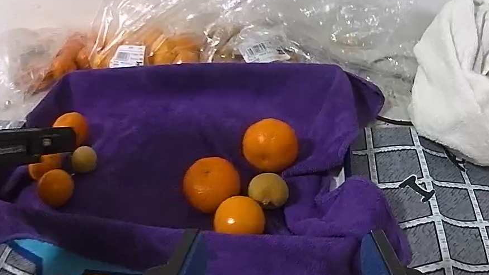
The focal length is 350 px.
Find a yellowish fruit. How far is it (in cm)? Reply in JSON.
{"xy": [269, 188], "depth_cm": 23.5}
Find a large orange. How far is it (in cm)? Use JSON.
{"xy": [210, 181], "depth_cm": 23.5}
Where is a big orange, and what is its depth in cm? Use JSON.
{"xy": [238, 214], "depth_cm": 21.4}
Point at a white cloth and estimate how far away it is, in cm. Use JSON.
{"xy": [471, 95], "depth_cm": 24.7}
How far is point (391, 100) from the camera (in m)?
0.357
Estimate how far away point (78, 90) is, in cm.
35.5
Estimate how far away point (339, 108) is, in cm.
28.9
